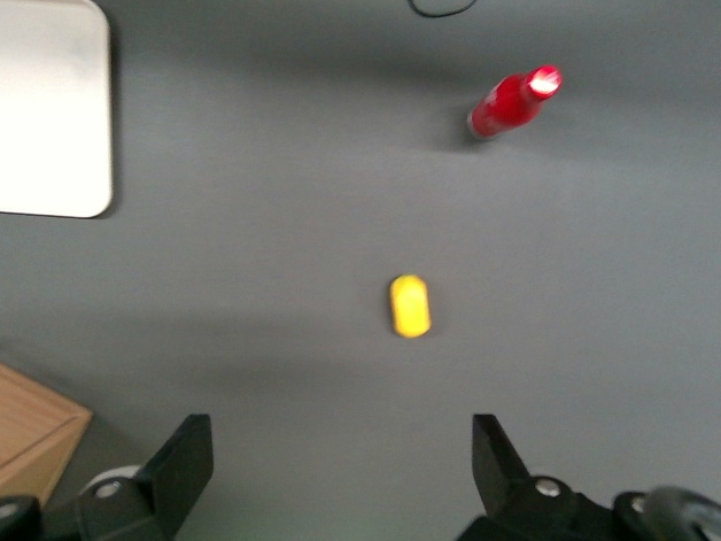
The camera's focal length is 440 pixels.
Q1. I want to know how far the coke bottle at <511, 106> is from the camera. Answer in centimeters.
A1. Roughly 43.4 cm

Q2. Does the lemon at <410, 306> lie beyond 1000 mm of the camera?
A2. No

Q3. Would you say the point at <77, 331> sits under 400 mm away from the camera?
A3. No

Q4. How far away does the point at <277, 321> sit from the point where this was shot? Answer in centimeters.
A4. Roughly 60.2 cm

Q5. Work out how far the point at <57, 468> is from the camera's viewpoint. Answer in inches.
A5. Roughly 23.9 in

